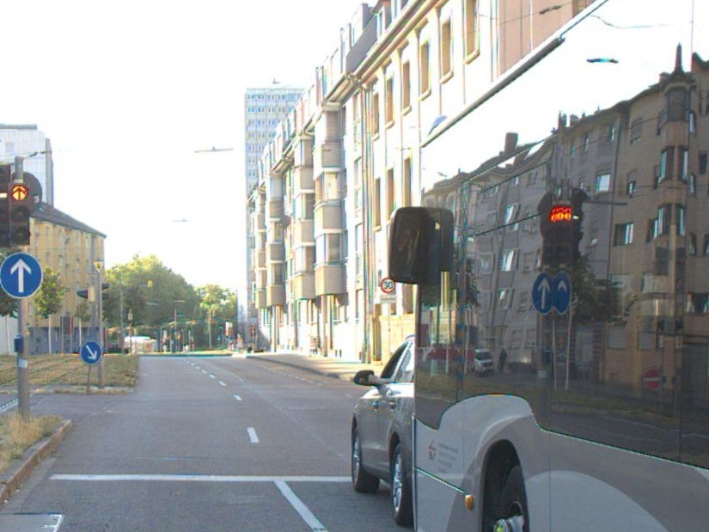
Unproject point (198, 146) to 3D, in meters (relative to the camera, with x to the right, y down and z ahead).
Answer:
(-6.12, -4.45, 54.26)

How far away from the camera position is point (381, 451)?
42.7 ft

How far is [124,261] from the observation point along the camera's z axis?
38.6m

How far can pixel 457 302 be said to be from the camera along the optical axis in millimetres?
7872

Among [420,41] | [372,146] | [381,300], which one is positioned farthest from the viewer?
[372,146]

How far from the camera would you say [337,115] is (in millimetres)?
66262

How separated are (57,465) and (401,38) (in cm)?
3559

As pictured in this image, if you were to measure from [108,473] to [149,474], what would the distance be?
517 millimetres

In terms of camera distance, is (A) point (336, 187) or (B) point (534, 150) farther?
(A) point (336, 187)

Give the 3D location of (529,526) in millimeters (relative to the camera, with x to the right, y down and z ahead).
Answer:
(835, 1191, 6754)

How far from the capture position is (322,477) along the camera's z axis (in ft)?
50.7

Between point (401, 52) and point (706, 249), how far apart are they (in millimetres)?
47108

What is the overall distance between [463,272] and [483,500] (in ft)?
4.22

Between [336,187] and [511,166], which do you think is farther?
[336,187]

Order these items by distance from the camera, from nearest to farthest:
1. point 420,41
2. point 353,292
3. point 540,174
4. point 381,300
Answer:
point 540,174 < point 420,41 < point 381,300 < point 353,292

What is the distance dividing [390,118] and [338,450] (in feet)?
119

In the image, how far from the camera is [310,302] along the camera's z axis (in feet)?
258

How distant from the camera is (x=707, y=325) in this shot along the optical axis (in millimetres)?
4547

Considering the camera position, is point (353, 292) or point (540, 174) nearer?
point (540, 174)

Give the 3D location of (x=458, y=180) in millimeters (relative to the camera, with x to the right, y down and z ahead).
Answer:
(603, -474, 8332)

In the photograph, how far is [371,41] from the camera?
58800mm

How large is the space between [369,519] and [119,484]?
11.8ft

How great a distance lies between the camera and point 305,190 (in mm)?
75545
